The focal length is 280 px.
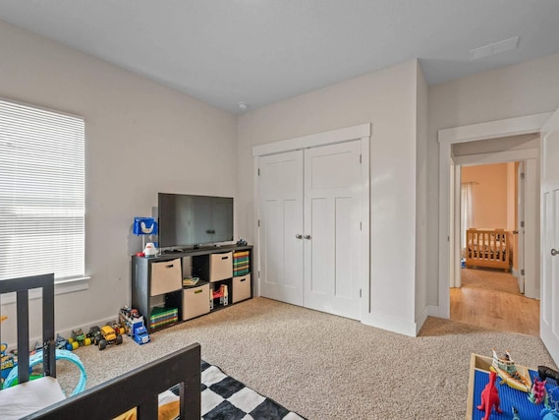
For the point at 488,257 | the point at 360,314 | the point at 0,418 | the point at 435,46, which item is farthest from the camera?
the point at 488,257

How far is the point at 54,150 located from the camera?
249 centimetres

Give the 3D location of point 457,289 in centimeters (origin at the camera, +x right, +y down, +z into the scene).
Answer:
(277, 124, 433)

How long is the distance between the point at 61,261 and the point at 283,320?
7.08ft

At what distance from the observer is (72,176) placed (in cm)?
259

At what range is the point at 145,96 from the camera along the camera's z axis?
10.2ft

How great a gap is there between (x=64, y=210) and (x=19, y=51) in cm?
130

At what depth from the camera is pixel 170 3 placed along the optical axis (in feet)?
6.58

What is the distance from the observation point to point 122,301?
2.93 m

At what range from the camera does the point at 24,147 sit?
2340 mm

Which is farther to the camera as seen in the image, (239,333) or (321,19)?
(239,333)

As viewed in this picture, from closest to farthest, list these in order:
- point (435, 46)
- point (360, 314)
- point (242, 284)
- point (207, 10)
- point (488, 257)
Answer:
point (207, 10), point (435, 46), point (360, 314), point (242, 284), point (488, 257)

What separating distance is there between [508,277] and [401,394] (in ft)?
15.3

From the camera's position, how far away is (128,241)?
2969 mm

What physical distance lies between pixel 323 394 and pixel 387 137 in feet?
7.68

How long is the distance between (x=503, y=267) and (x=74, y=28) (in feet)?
24.0

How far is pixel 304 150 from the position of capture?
349 centimetres

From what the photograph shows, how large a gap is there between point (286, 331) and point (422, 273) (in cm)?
157

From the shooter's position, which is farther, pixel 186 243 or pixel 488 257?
pixel 488 257

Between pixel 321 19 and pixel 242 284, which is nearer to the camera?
pixel 321 19

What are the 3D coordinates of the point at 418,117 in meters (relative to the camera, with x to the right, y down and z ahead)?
(1.35, -0.90, 2.70)

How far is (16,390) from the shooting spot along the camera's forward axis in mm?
1251

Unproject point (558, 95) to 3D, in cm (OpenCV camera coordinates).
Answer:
(258, -105, 254)
